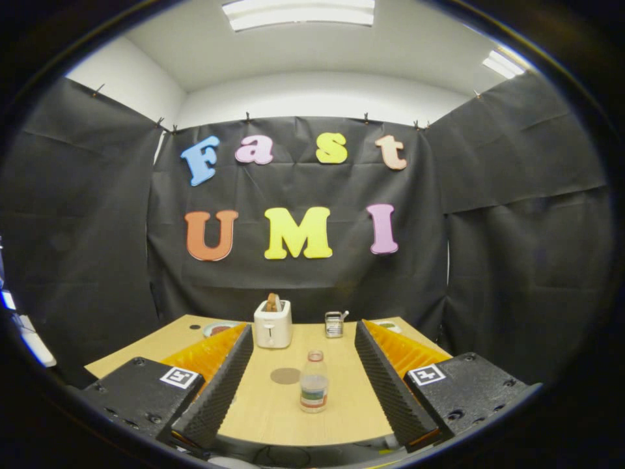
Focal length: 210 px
Q1. Is the round brown coaster near (284, 376) less than 0.2 m from the camera? Yes or no?
A1. no

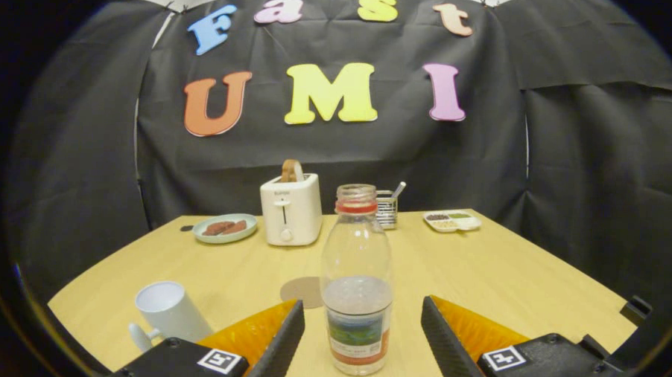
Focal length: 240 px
Q2. Is the spot at pixel (410, 157) less than 1.8 m from the camera? Yes or no?
A2. yes

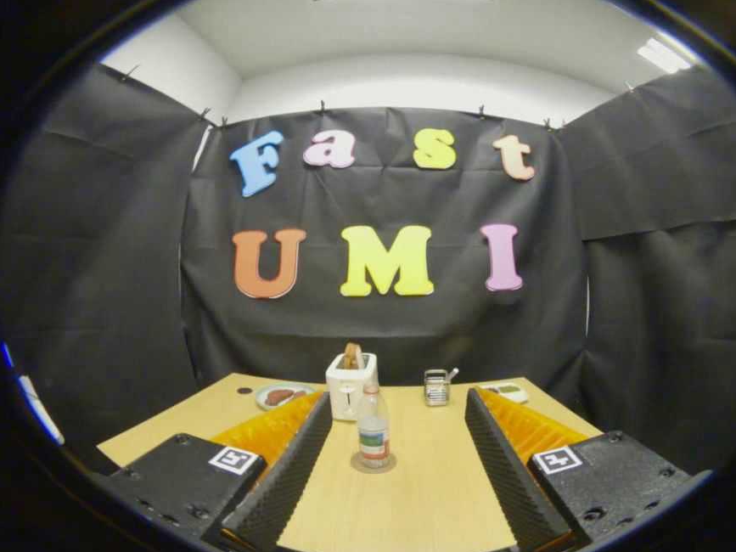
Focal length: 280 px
Q3. Is the round coaster near (390, 464) less than 0.25 m from the camera? Yes or no?
A3. no

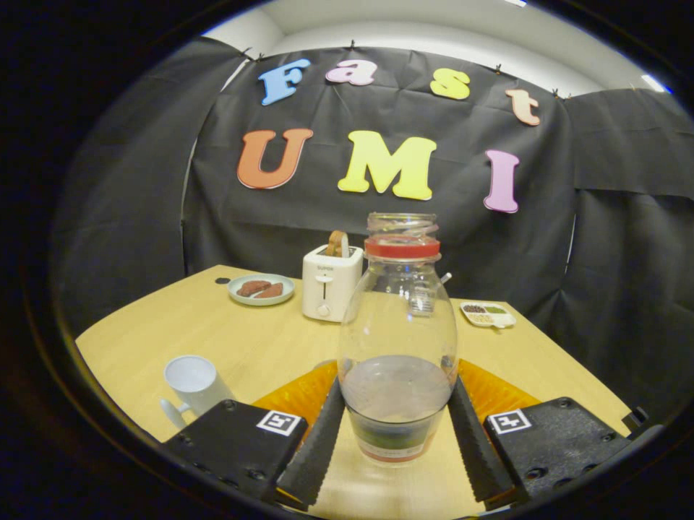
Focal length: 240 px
Q4. Is the spot at pixel (533, 350) less than 0.92 m from the camera? Yes or no?
A4. yes

